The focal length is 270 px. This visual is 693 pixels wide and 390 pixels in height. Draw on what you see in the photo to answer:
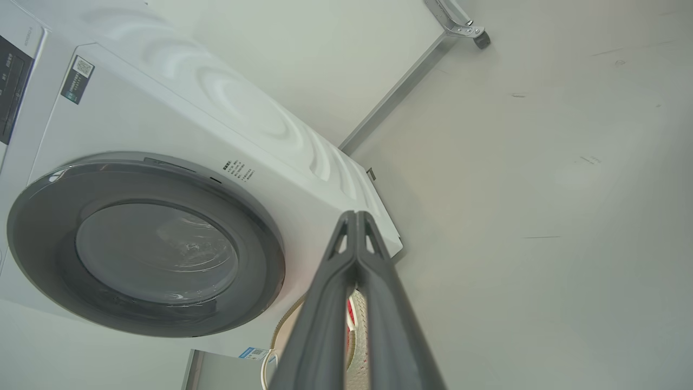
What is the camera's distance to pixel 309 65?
3.205ft

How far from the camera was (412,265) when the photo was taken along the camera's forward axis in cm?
66.7

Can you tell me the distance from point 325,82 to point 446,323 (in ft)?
3.02

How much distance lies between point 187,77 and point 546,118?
2.427ft

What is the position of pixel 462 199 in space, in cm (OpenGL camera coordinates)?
(28.1, 4.3, -64.0)

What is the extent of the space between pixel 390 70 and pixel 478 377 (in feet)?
3.36

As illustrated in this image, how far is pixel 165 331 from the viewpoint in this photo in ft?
2.17

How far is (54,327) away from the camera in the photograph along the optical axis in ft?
3.39

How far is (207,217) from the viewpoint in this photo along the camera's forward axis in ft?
1.66

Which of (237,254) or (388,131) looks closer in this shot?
(237,254)

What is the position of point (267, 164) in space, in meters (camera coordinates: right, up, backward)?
(-0.142, 0.097, -0.487)

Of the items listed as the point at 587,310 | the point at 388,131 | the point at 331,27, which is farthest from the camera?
the point at 388,131

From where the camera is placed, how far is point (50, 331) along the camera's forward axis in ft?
3.33

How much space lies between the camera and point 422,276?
0.63 meters

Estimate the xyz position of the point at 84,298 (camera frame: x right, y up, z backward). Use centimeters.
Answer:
(-56.5, -17.6, -55.9)

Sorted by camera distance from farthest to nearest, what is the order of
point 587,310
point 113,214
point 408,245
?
point 408,245 → point 113,214 → point 587,310

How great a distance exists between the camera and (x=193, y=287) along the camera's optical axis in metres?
0.66

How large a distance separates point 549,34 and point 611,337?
72.5 cm

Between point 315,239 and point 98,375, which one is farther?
point 98,375

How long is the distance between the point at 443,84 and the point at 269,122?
644 mm

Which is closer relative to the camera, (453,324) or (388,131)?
(453,324)

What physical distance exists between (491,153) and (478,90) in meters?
0.26

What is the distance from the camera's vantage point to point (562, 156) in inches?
19.70
